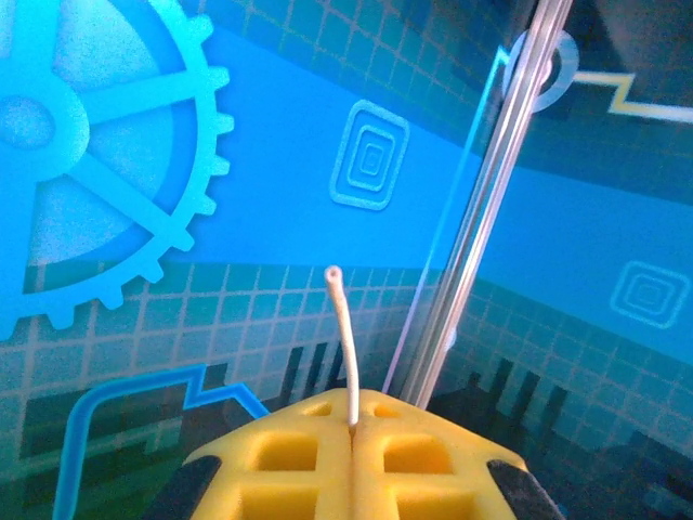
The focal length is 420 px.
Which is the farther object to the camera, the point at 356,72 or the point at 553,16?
the point at 553,16

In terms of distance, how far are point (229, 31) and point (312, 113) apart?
0.353ft

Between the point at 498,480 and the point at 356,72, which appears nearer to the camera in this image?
the point at 498,480

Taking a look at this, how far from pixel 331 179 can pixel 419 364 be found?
1.390 feet

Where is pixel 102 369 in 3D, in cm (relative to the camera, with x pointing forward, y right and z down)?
(34.3, -20.1, 9.1)

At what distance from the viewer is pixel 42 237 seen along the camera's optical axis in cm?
28.2

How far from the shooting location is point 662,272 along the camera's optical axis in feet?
1.798

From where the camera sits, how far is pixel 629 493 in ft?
1.866

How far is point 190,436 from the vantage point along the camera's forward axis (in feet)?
1.437

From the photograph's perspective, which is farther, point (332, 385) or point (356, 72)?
point (332, 385)

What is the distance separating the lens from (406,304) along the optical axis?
67.0 centimetres

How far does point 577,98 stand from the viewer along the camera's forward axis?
61.3 cm

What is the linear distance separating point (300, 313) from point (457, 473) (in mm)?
444

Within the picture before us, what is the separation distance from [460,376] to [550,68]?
51.5cm

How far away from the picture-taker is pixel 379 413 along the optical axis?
0.264 feet

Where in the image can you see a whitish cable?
(343, 336)

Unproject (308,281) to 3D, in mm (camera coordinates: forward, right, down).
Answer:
(488, -44, 25)

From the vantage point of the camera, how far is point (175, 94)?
312 millimetres
